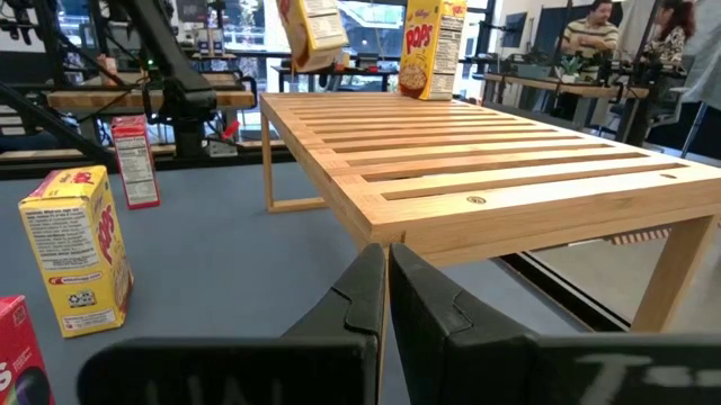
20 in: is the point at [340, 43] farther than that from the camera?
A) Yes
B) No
B) No
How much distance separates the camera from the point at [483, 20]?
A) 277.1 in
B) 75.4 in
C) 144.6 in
C) 144.6 in
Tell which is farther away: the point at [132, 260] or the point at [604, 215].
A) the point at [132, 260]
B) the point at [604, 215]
A) the point at [132, 260]
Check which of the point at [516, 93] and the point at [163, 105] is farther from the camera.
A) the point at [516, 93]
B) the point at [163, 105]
A) the point at [516, 93]
